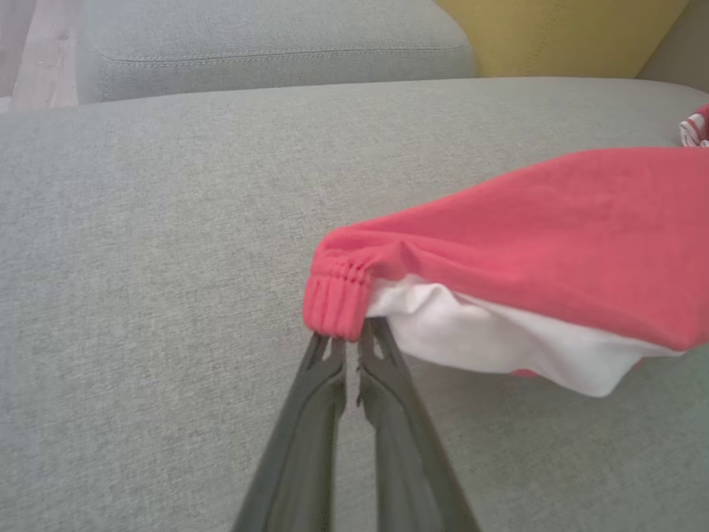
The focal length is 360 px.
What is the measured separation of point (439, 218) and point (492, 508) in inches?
4.61

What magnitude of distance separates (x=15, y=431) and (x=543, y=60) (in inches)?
28.21

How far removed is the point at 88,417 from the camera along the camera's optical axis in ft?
0.445

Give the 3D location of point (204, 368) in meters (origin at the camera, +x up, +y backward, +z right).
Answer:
(-0.044, -0.153, -0.065)

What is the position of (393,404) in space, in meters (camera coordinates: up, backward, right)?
(-0.028, -0.071, 0.008)

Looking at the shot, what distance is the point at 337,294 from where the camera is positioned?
3.62 inches

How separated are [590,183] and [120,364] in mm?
229

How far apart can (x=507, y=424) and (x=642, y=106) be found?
428mm

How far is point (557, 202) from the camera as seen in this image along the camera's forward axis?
158 mm

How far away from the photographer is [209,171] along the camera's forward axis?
0.754 ft

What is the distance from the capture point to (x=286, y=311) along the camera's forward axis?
174 mm

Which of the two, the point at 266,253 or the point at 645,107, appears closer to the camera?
the point at 266,253

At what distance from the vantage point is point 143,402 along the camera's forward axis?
0.142m

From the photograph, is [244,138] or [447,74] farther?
[447,74]

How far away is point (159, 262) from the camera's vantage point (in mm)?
182

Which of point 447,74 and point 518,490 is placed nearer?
point 518,490

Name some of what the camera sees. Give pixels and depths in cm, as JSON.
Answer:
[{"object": "garment", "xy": [580, 244], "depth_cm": 15.1}, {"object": "ribbed red hem", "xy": [337, 303], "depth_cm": 9.1}]

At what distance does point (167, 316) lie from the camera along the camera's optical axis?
16.5 centimetres
